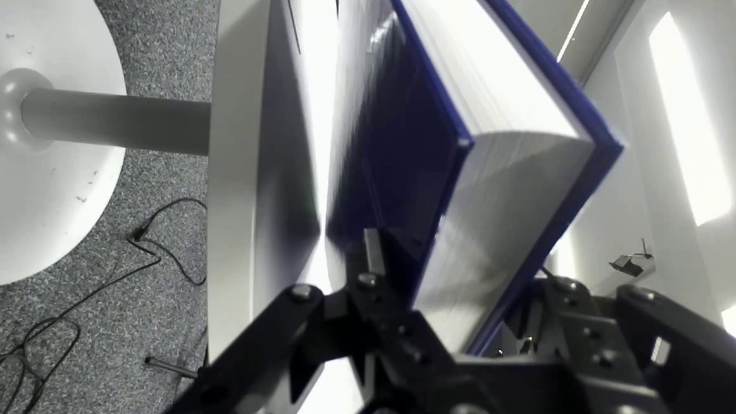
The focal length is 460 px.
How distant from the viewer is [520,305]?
0.139m

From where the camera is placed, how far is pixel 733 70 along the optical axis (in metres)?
2.524

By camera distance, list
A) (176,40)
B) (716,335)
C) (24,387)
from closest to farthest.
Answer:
(716,335)
(24,387)
(176,40)

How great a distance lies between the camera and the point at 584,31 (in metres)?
4.207

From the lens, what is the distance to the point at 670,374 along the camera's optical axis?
12.0cm

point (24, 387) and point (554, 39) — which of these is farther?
point (554, 39)

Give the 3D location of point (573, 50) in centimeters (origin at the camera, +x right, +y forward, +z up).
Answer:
(191.3, 435.6, 146.5)

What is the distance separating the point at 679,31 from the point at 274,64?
11.992 feet

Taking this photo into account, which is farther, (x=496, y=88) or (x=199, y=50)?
(x=199, y=50)

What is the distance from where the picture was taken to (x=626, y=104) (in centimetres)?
349.8

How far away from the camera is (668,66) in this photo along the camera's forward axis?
3080 millimetres

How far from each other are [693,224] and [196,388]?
3.112 metres

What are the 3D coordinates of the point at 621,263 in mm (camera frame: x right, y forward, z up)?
(1730, 3195, -387)

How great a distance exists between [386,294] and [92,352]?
1.208 metres

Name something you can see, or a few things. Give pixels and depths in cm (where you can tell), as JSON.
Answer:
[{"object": "white worktop", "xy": [232, 166], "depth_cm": 19.4}, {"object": "thick blue book", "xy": [519, 185]}, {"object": "grey column", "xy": [120, 123], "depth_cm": 73.9}, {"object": "carpet", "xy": [158, 40], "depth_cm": 122.7}, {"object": "black cable", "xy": [138, 233]}]

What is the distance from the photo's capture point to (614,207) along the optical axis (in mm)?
3639

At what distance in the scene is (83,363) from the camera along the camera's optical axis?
104.7 cm

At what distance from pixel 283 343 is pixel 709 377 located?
0.093 metres
